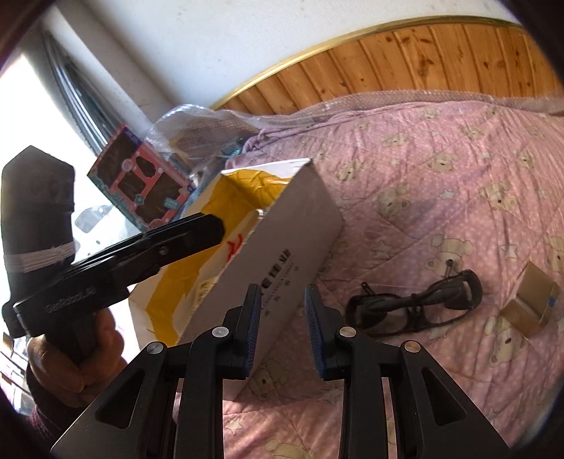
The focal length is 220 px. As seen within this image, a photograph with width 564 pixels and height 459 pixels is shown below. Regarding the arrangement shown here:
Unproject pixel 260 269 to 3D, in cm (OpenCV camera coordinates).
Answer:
(-1.9, 3.6, 21.8)

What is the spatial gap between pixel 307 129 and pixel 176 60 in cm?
61.0

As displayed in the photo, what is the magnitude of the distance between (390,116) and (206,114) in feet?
1.945

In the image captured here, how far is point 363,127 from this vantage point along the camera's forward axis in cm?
46.5

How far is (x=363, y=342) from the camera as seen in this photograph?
0.070 meters

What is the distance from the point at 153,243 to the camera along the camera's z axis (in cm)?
10.3

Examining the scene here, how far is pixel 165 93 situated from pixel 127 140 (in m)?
0.290

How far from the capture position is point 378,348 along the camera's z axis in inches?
2.76

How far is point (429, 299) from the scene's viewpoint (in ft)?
0.542

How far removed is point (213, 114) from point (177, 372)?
2.505 feet

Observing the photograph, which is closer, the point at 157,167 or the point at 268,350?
the point at 268,350

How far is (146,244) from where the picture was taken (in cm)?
9.9

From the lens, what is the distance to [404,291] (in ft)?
0.675

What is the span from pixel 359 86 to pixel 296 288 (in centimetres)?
53.0

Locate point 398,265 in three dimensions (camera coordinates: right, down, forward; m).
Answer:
(0.142, 0.037, 0.229)

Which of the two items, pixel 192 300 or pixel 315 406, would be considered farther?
pixel 192 300

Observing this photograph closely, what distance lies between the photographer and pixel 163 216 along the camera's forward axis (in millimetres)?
798

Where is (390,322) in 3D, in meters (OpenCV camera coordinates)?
(0.117, 0.093, 0.194)

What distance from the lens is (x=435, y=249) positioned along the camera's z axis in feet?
0.692

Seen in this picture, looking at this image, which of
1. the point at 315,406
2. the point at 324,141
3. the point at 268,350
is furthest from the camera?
the point at 324,141

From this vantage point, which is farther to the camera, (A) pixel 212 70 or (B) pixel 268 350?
(A) pixel 212 70

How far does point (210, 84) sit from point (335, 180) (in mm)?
639

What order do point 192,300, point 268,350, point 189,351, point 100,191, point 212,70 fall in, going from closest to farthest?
point 189,351, point 268,350, point 192,300, point 212,70, point 100,191
